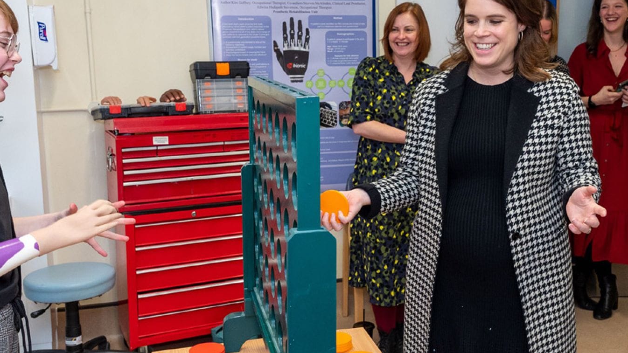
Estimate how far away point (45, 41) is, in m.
3.52
